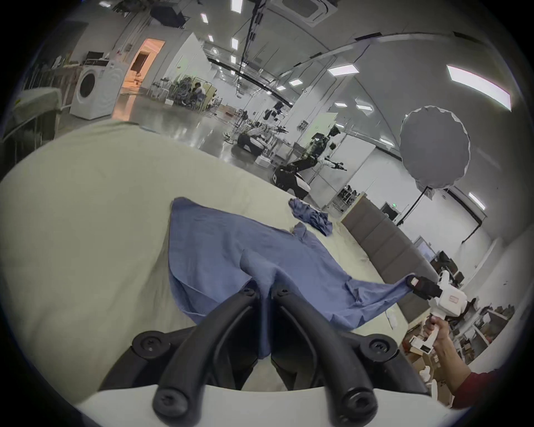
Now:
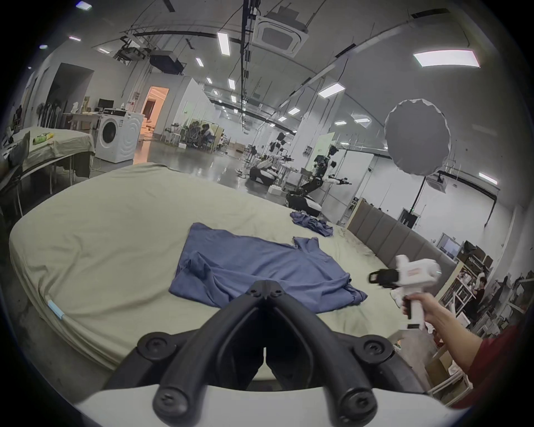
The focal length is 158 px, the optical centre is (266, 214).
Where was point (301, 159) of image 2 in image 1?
[294, 132]
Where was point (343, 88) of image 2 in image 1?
[356, 71]
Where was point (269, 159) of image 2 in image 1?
[262, 127]
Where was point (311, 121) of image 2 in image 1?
[312, 97]
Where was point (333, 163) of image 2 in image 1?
[332, 145]
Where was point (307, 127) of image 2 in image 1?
[306, 102]
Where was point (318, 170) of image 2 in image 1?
[314, 148]
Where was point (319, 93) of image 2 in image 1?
[329, 70]
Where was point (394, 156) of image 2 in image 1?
[405, 159]
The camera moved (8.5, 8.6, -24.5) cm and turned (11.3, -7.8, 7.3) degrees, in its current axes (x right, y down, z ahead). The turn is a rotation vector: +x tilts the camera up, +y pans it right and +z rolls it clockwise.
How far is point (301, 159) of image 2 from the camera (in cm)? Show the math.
Match in image 1: (294, 132)
Lens distortion: too large to triangulate
Depth by eye ~ 614.3 cm
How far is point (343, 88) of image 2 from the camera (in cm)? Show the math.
Match in image 1: (356, 71)
Lens distortion: too large to triangulate
Depth by eye ~ 297.1 cm
